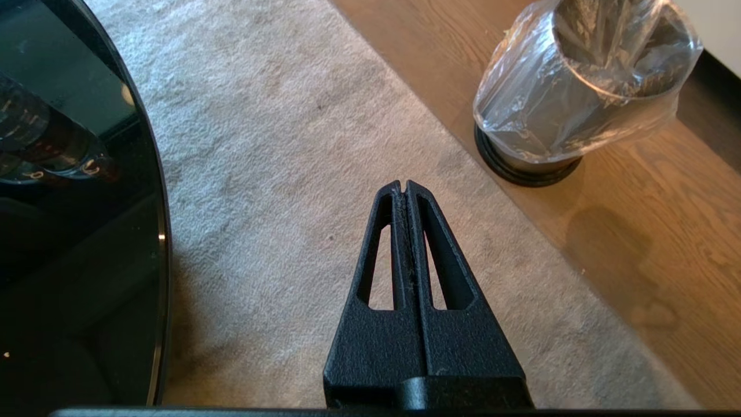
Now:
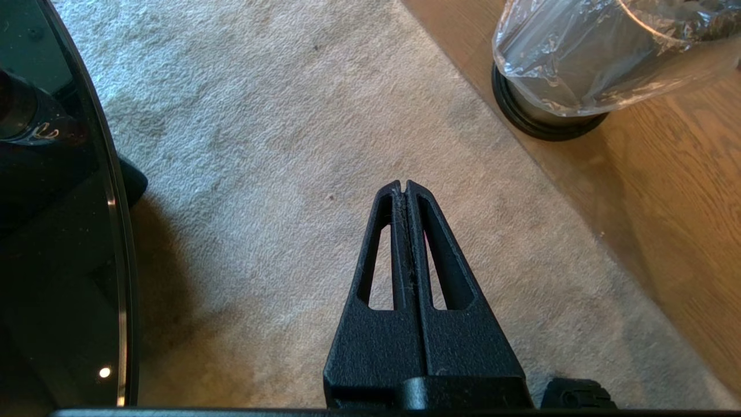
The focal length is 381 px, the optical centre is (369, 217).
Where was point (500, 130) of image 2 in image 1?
[483, 177]
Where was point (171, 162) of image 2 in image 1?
[185, 205]
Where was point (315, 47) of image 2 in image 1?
[318, 107]
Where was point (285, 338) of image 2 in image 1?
[284, 373]
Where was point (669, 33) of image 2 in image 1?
[610, 91]
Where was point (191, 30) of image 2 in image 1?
[210, 92]
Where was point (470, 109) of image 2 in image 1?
[456, 160]
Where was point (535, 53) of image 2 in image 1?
[507, 111]
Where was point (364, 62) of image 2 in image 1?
[361, 119]
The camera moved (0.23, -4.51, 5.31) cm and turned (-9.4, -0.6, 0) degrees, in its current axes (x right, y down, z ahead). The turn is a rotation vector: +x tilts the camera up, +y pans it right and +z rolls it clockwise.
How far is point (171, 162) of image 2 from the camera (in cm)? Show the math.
Same point in image 1: (185, 205)
Lens distortion: small
With the camera's turn undone = (185, 205) rotated by (9.4, 0.6, 0) degrees = (186, 142)
Shift in y = 142 − 162 = -20 px
Pixels from centre = 142 − 217 = -75 px
Depth = (focal length × move down − pixels from centre × move ahead) ÷ shift = (381 × (-4.51) − (-75) × 5.31) ÷ (-20) = (-1718.31 − (-398.25)) ÷ (-20) = -1320.06 ÷ (-20) = 66.0 cm
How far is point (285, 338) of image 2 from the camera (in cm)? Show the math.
Same point in image 1: (284, 373)
Lens distortion: small
With the camera's turn undone = (284, 373) rotated by (9.4, 0.6, 0) degrees = (292, 304)
Shift in y = 304 − 338 = -34 px
Pixels from centre = 304 − 217 = 87 px
Depth = (focal length × move down − pixels from centre × move ahead) ÷ shift = (381 × (-4.51) − 87 × 5.31) ÷ (-34) = (-1718.31 − 461.97) ÷ (-34) = -2180.28 ÷ (-34) = 64.1 cm
